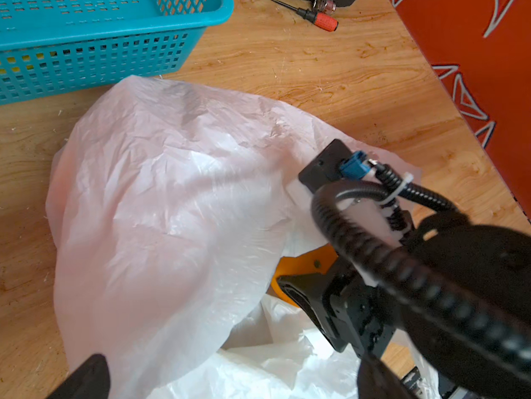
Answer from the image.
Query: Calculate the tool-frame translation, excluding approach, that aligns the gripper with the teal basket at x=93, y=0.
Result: 17.1cm to the left; 14.3cm up.
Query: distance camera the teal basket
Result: 36.5cm.
